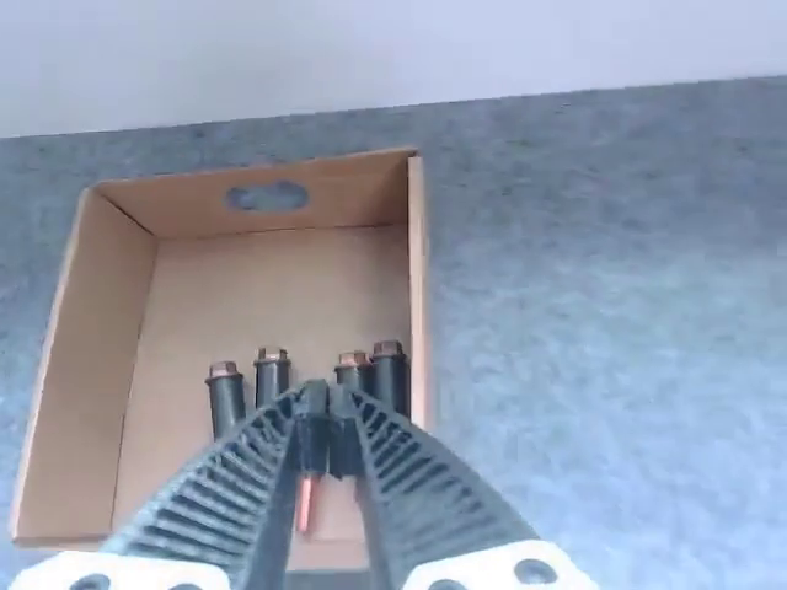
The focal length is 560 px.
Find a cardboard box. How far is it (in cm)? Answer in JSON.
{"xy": [181, 279], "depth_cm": 36.3}
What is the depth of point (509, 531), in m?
0.083
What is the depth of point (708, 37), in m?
0.309
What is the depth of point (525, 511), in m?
0.278
